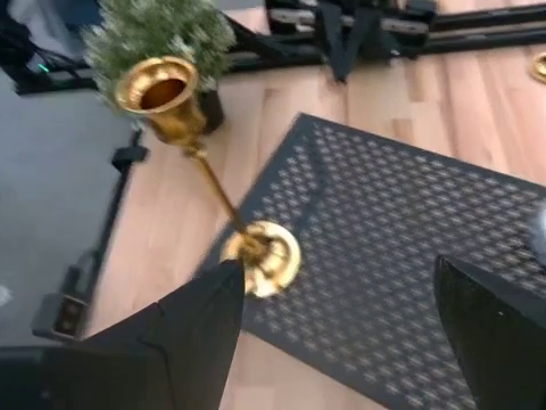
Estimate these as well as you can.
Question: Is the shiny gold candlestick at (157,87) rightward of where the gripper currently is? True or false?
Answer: false

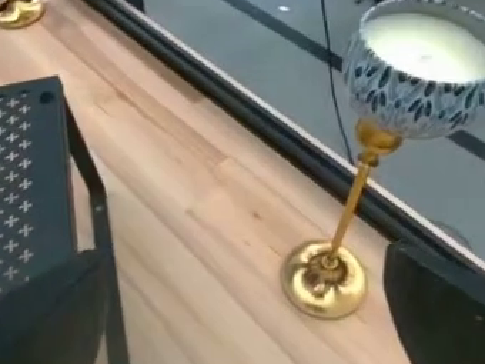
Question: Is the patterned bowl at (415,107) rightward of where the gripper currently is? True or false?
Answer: true

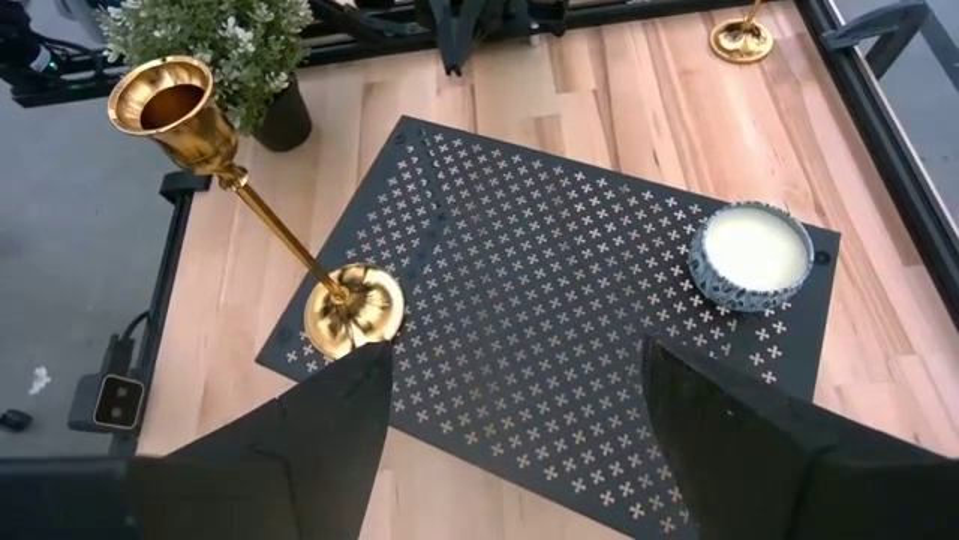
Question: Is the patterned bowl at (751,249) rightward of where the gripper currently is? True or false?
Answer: true

